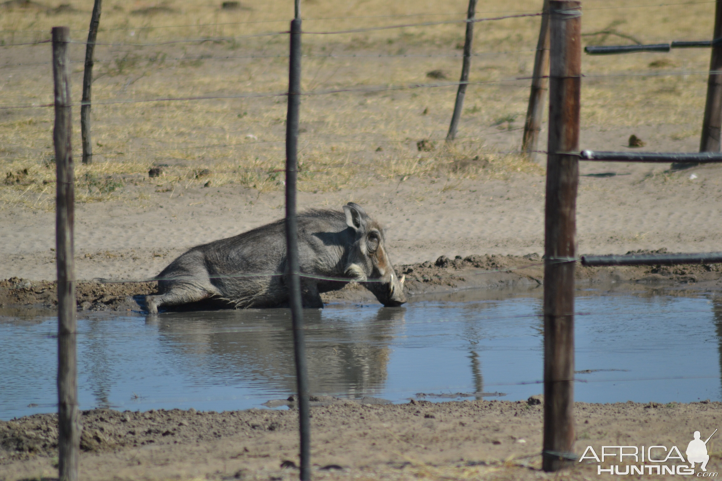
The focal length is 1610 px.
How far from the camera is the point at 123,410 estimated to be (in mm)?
10297

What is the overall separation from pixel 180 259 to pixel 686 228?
8.55 meters

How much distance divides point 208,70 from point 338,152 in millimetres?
23466

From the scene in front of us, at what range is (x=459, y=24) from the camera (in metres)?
76.3

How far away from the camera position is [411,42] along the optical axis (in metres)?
68.1

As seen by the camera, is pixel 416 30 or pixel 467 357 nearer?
pixel 467 357

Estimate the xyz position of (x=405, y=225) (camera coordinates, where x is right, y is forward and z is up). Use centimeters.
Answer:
(67, 2400, 23)

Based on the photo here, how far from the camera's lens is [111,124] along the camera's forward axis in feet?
125

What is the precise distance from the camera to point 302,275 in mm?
7465

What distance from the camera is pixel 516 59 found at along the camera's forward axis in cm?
6087

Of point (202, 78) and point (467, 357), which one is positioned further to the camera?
point (202, 78)

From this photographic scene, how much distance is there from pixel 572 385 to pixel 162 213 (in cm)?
1740

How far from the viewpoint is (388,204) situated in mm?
25594

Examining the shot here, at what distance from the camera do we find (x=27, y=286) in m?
18.1

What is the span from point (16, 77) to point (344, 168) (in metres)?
23.2

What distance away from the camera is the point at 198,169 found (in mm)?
27766

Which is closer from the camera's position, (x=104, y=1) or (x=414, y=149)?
(x=414, y=149)

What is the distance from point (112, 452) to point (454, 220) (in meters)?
16.3

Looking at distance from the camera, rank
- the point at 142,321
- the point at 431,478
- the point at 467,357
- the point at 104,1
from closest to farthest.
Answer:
the point at 431,478
the point at 467,357
the point at 142,321
the point at 104,1

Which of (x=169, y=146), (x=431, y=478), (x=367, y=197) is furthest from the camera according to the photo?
(x=169, y=146)

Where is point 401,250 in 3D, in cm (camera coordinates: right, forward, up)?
(54, 2162, -13)

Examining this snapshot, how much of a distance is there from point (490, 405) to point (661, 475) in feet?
8.84

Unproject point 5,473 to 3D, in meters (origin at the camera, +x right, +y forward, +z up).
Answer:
(-1.71, 7.75, -1.12)
